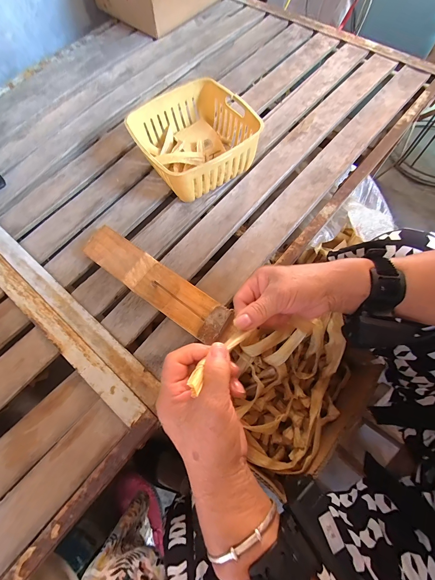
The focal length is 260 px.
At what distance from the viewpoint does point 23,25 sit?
61.7cm

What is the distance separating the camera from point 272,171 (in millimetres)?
474

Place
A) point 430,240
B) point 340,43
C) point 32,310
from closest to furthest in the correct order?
point 430,240 < point 32,310 < point 340,43

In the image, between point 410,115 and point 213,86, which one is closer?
point 213,86

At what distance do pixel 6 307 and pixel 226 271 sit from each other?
35.1cm

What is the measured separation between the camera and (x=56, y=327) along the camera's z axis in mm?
397

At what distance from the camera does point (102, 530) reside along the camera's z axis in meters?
0.566

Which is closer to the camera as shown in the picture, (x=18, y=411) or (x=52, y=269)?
(x=52, y=269)

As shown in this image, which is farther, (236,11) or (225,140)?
(236,11)

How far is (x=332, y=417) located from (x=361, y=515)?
0.143 metres

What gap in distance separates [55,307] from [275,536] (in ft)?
1.313

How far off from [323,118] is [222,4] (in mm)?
494

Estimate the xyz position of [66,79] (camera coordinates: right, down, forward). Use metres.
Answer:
(-0.344, -0.479, 0.592)

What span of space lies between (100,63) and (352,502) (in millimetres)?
967

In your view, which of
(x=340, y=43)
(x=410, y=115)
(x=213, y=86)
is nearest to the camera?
(x=213, y=86)

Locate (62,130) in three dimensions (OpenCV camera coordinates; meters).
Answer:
(-0.312, -0.321, 0.526)

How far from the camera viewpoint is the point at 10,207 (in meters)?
0.488

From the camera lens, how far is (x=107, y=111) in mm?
541

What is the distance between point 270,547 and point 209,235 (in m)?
0.381

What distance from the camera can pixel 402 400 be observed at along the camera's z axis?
0.399 meters

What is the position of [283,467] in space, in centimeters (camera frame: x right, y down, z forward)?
(10.7, 28.7, 42.3)

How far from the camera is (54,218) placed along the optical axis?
46.1 centimetres

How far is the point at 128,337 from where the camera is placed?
1.279 ft
